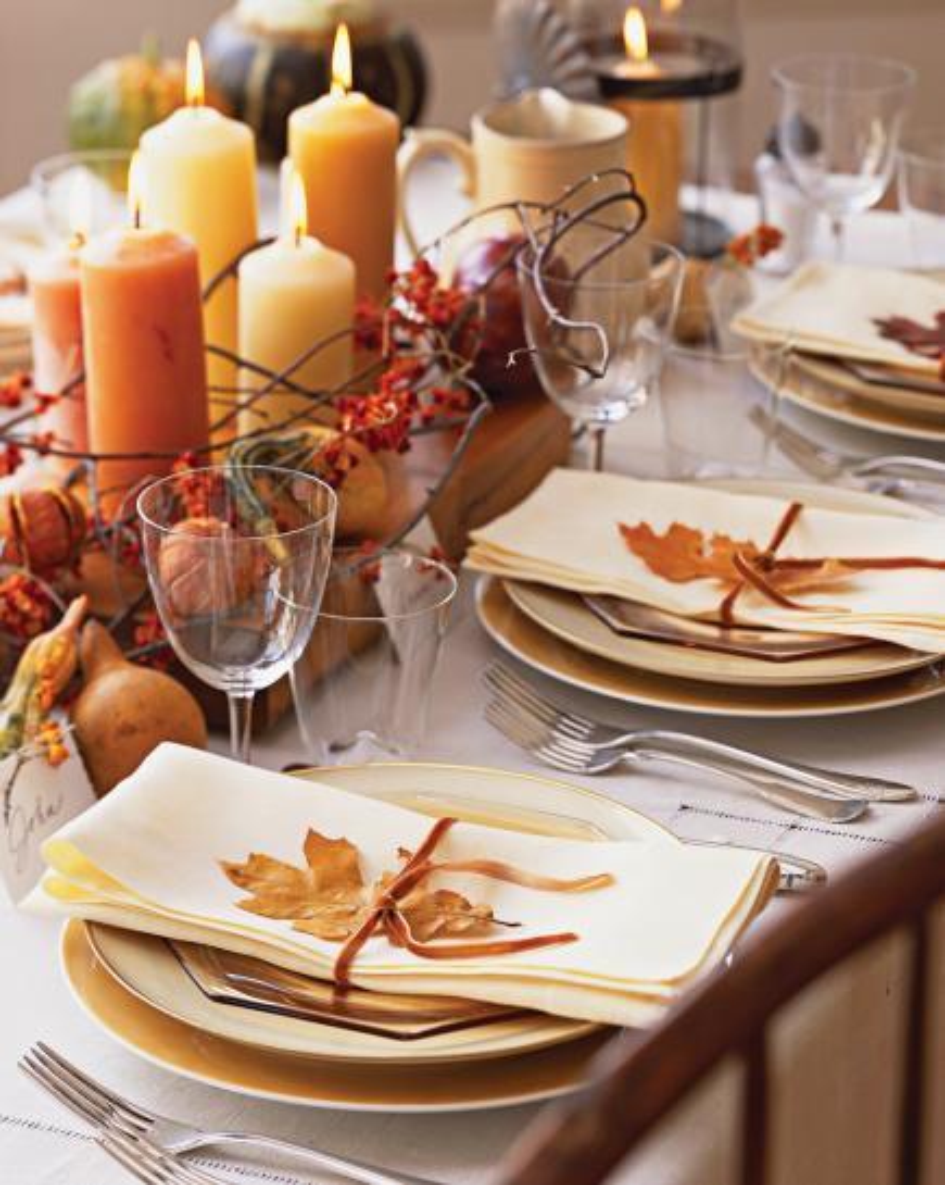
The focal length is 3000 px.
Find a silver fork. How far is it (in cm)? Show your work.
Location: (654, 742)
Endpoints: (485, 681), (911, 799)
Apparent span = sqrt((911 - 485)^2 + (799 - 681)^2) = 442 px
Actual span ≈ 19.8 cm
Depth = focal length * actual span / apparent span = 3000 * 19.8 / 442 = 134.4 cm
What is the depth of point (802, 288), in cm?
179.4
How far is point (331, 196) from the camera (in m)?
1.650
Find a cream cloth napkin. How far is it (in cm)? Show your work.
Location: (274, 816)
Endpoints: (53, 842), (737, 933)
Apparent span = sqrt((737 - 53)^2 + (933 - 842)^2) = 690 px
Actual span ≈ 26.0 cm
Depth = focal length * actual span / apparent span = 3000 * 26.0 / 690 = 113.0 cm
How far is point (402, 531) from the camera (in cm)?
143.5
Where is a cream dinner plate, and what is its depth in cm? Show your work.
Location: (355, 1046)
Endpoints: (133, 1042), (633, 812)
Apparent span = sqrt((633 - 133)^2 + (1042 - 812)^2) = 550 px
Actual span ≈ 20.5 cm
Depth = focal length * actual span / apparent span = 3000 * 20.5 / 550 = 111.8 cm
